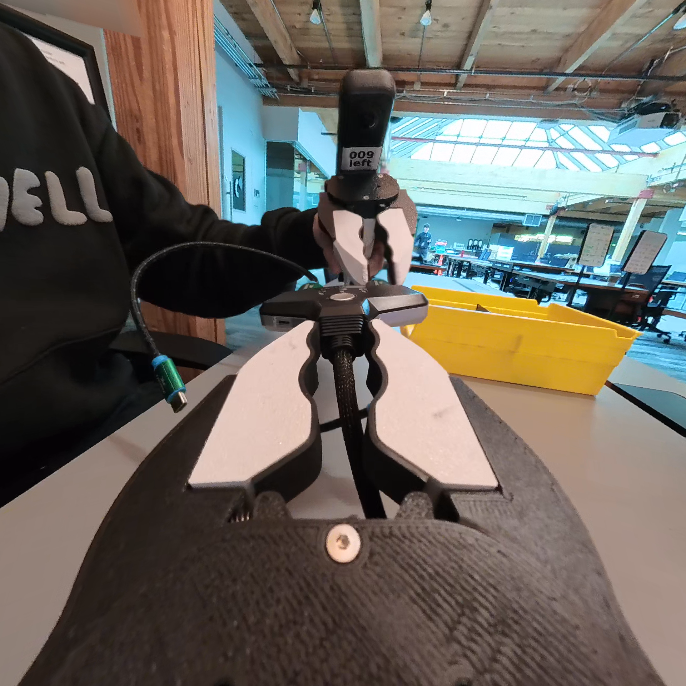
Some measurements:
Question: Which has the larger depth value, the yellow bin seen at (520, 345) or pixel (673, 463)?
Answer: the yellow bin seen at (520, 345)

Question: Find which of pixel (659, 357) and pixel (626, 385) lies farther from the camera.
Answer: pixel (659, 357)

Question: Checking: how far is pixel (600, 114) from my camera right now?
Answer: 412.1 cm

Question: Which has the larger distance to the camera, pixel (195, 347) or pixel (497, 369)?
Answer: pixel (195, 347)

Question: So how far away from us is pixel (237, 358) in this picture?
Answer: 41.1 cm

